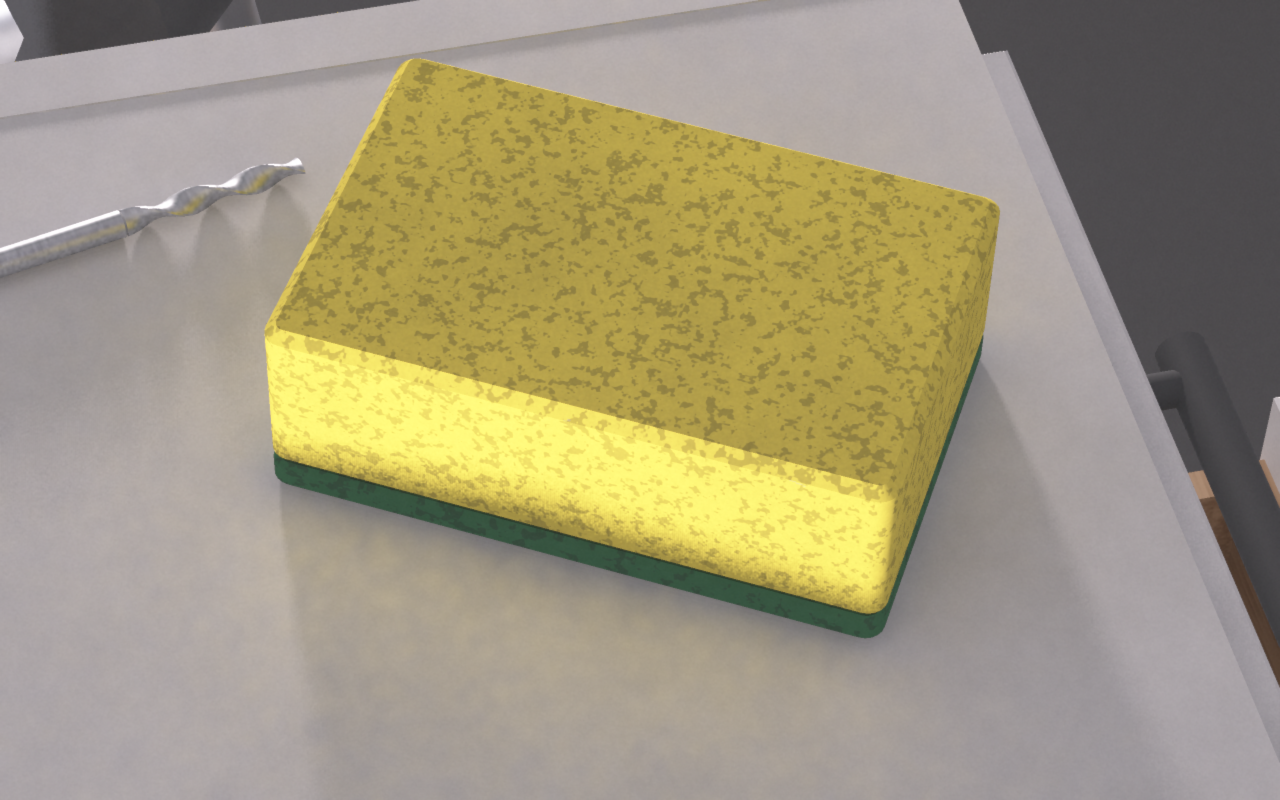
Jaw opening for the sponge? Reply in plain English.
=> A gripper closing on the sponge needs an opening of about 8.1 centimeters.
Estimate the physical length of the sponge from the picture. Reply in plain English.
=> The longest side of the sponge is approximately 11.8 centimeters.
Give the 3D distance separating the drill bit at pixel (137, 218) and the sponge at pixel (633, 344). Reply in plain English.
=> Going straight from the drill bit at pixel (137, 218) to the sponge at pixel (633, 344) covers 11.6 centimeters.
